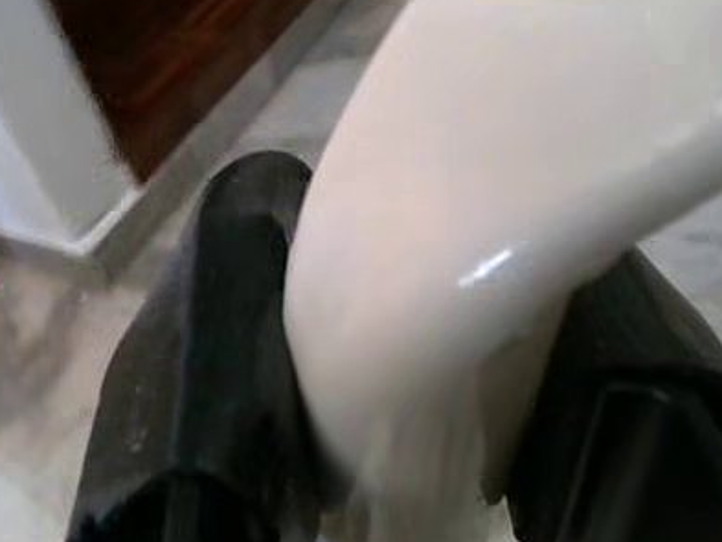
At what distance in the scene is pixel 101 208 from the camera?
1122 mm

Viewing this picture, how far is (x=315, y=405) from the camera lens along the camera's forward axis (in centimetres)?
6.9

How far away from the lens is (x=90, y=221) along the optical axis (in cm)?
111.1

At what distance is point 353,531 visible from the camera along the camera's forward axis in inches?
3.03

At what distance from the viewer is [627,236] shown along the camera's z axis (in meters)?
0.07

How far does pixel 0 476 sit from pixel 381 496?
1.03 metres

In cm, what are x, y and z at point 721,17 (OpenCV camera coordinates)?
(3.0, -2.1, 6.3)

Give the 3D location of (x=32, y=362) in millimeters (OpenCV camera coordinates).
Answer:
(-486, 136, 1081)

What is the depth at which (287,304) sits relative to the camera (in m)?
0.07

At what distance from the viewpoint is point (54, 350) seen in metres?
1.09

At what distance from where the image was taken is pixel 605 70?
0.224ft

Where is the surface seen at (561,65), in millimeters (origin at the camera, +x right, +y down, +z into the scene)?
(19, -20, 71)

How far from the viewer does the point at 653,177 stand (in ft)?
0.22

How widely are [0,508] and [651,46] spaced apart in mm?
1031

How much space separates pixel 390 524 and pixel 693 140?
4.5 cm
